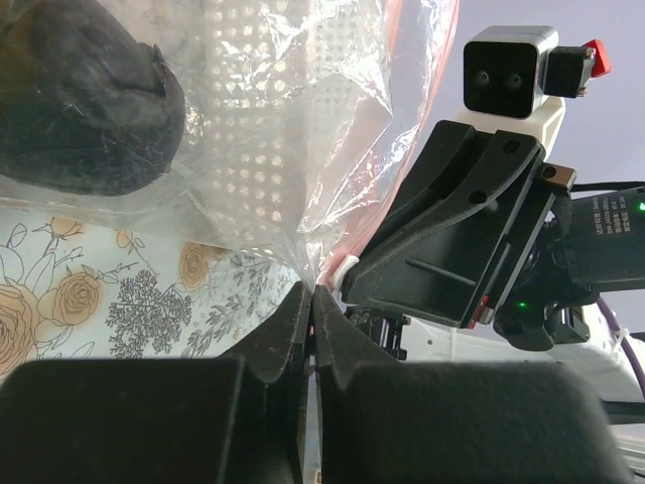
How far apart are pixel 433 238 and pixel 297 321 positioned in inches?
3.75

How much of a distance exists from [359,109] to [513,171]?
0.081 metres

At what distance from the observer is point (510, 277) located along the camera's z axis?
0.200m

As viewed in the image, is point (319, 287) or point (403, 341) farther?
point (403, 341)

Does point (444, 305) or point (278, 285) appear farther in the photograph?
point (278, 285)

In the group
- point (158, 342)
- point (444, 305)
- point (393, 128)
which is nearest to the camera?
point (393, 128)

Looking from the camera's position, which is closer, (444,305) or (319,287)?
(319,287)

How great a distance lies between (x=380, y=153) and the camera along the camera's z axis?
0.158 meters

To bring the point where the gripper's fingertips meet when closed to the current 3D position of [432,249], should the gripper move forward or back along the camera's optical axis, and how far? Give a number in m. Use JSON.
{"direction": "forward", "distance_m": 0.029}

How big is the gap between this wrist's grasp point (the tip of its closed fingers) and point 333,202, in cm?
3.5

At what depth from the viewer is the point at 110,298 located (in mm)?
215

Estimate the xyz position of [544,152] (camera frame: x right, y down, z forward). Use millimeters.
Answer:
(112, -45, 190)

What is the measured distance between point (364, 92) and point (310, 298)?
0.082 meters

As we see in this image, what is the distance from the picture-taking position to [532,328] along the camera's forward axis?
0.956 feet

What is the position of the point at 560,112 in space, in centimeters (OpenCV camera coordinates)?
(13.1, -7.1, 20.8)

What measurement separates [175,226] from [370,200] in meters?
0.150

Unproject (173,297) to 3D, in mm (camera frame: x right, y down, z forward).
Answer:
(-97, 36, 273)

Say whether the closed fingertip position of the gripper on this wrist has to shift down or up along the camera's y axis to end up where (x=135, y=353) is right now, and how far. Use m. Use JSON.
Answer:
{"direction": "down", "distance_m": 0.048}

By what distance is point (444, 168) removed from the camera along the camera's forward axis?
20.0cm

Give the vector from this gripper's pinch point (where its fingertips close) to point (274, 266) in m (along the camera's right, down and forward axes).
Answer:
(-0.045, 0.007, 0.315)

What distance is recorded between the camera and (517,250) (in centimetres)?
19.8

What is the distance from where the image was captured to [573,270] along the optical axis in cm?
25.2

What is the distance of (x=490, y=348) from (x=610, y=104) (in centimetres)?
49.7

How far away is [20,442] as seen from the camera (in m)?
0.030

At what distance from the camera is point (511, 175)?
178 mm

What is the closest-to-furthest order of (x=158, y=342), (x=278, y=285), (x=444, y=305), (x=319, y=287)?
(x=319, y=287) → (x=444, y=305) → (x=158, y=342) → (x=278, y=285)

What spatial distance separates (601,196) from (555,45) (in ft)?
0.321
